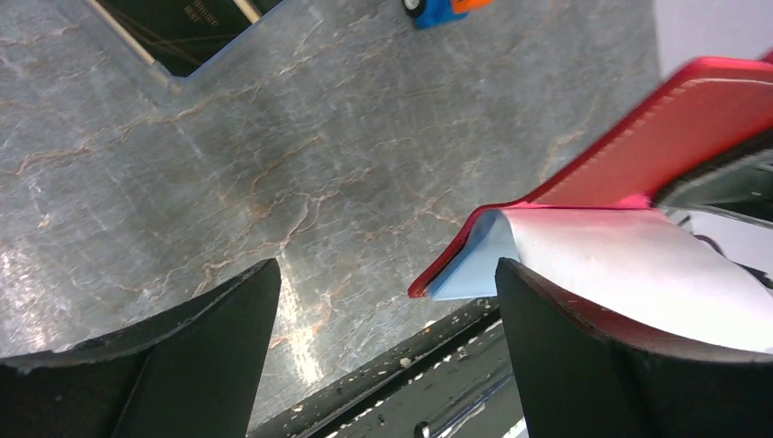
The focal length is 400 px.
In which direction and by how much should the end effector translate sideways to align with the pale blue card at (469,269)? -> 0.03 meters right
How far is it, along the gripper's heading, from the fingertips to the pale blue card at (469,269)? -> about 0.01 meters
